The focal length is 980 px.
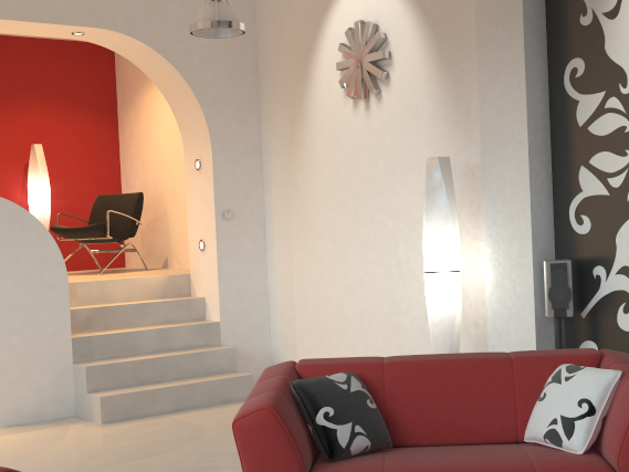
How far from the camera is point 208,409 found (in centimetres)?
757

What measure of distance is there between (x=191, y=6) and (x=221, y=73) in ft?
1.98

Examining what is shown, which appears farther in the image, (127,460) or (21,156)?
(21,156)

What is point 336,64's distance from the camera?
24.8ft

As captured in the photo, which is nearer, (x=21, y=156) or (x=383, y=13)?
(x=383, y=13)

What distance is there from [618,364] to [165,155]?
6703 millimetres

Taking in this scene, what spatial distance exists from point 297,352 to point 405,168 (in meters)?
2.09

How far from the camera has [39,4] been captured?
24.7 ft

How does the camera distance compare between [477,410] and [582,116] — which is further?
[582,116]

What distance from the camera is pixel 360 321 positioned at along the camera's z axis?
24.8 feet

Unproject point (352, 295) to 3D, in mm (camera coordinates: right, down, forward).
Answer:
(295, 467, 7640)

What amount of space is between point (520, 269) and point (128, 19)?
12.8ft

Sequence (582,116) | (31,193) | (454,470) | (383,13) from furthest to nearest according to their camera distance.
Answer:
1. (31,193)
2. (383,13)
3. (582,116)
4. (454,470)

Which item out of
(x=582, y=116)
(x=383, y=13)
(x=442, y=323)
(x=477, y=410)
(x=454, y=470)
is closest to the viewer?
(x=454, y=470)

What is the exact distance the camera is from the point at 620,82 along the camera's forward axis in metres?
5.47

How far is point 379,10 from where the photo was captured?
721 centimetres

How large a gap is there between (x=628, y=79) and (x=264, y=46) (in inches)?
152

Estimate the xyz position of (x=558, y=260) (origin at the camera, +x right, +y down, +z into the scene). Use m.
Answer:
(1.44, 0.14, 5.71)

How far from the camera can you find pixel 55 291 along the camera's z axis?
755cm

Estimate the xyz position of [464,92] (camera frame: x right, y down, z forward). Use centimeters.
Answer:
(100, -96, 651)

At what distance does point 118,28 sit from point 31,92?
3018 mm

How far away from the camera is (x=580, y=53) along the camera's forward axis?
18.7 feet

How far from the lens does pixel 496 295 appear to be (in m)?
6.07
